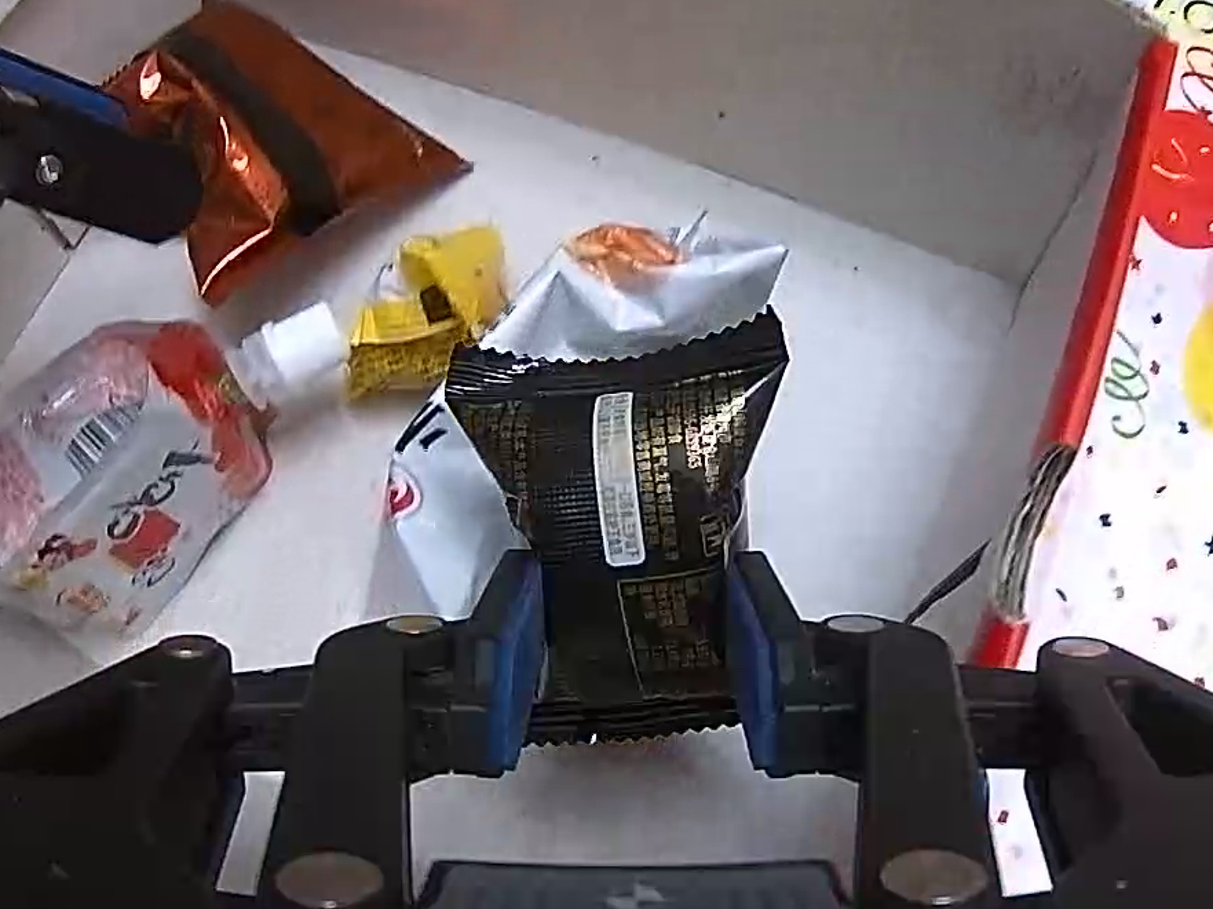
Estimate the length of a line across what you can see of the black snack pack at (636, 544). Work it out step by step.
Real size ≈ 4.9 cm
Edge pixels: (614, 361), (655, 697)
Size in pixels = sqrt((655 - 614)^2 + (697 - 361)^2) = 338 px
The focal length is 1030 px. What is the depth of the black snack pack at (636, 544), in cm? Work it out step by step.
Distance = focal length * real size / size in pixels = 1030 * 4.9 / 338 = 14.9 cm
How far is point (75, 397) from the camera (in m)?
0.202
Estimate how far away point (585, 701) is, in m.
0.142
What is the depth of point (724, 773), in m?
0.227
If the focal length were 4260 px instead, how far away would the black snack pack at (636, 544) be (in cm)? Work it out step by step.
Distance = focal length * real size / size in pixels = 4260 * 4.9 / 338 = 61.8 cm
